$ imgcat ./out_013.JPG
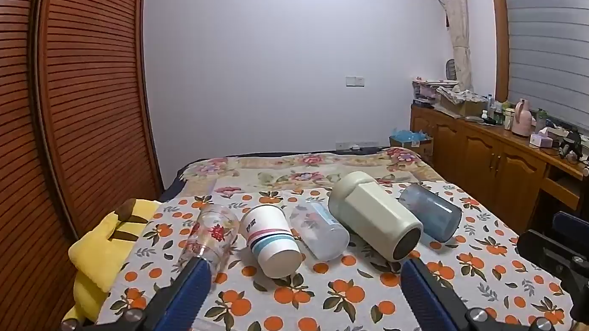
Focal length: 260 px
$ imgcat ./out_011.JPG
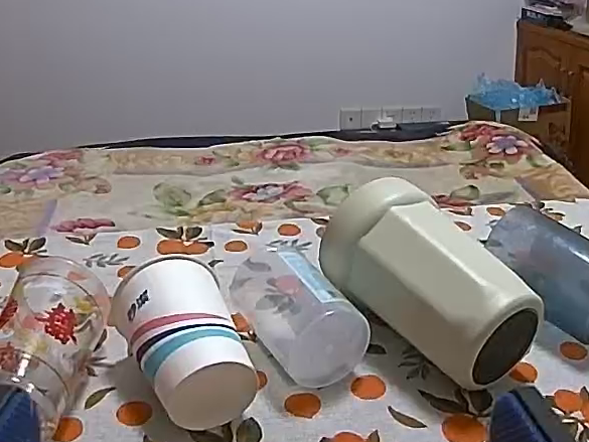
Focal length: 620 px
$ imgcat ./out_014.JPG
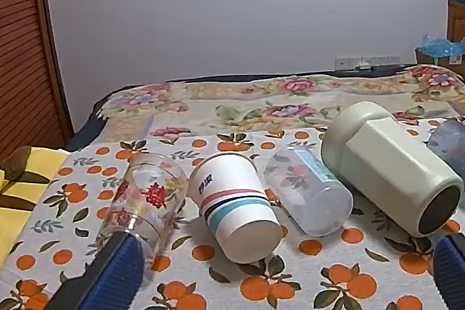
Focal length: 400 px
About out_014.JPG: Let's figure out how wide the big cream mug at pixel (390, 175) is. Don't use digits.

seven centimetres

